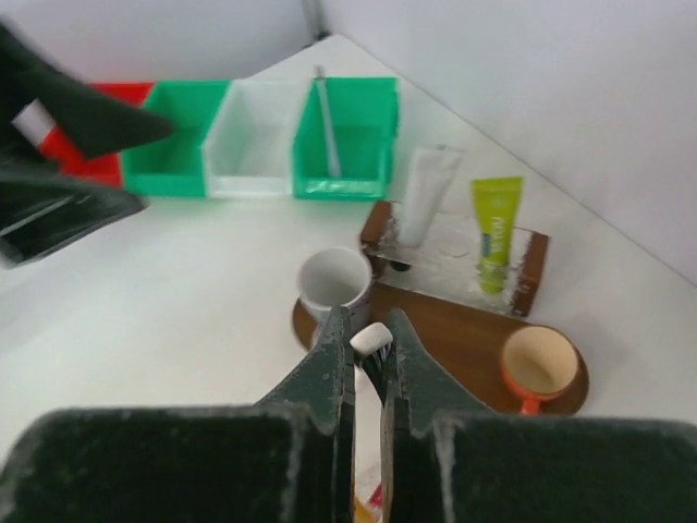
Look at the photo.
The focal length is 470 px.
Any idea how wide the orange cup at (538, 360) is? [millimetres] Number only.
69

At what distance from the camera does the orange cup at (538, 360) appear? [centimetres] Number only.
41.8

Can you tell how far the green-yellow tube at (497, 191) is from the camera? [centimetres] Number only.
41.9

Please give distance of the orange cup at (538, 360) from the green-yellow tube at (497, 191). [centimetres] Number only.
15.5

